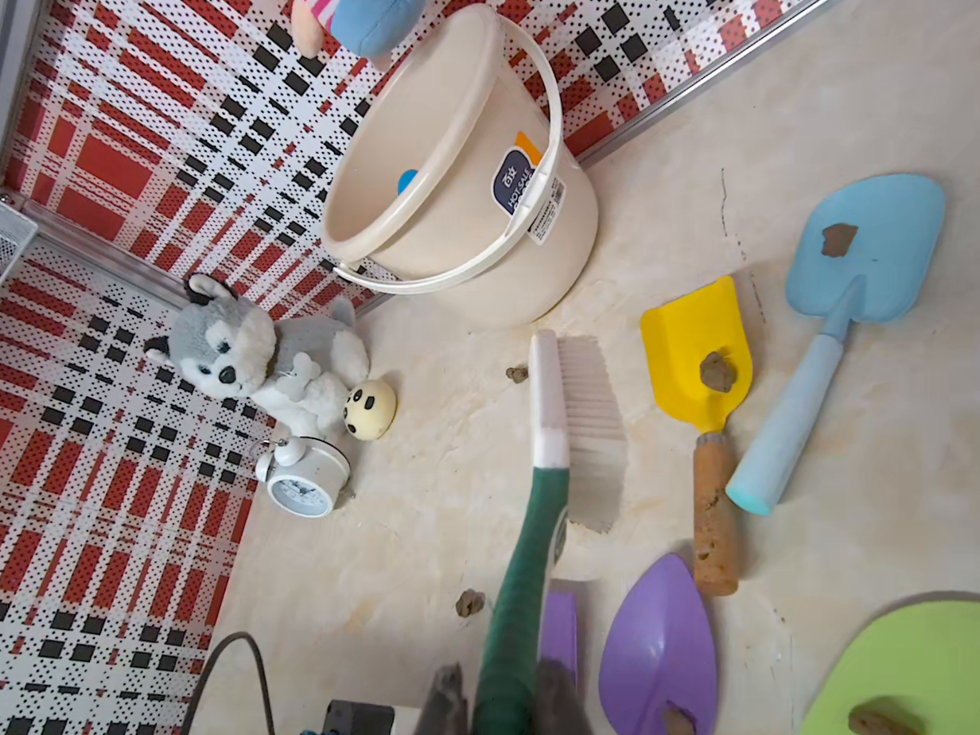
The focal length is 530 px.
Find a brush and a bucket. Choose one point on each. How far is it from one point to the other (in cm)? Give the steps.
Brush: pixel (578, 426), depth: about 15.9 cm
Bucket: pixel (461, 198), depth: about 38.1 cm
Difference across the image: about 15.1 cm
Depth difference = 38.1 - 15.9 = 22.2 cm
Distance = sqrt(difference across the image^2 + depth difference^2) = sqrt(15.1^2 + 22.2^2) = 26.8 cm
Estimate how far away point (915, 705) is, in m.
0.226
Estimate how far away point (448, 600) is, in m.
0.453
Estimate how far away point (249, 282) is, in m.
0.853
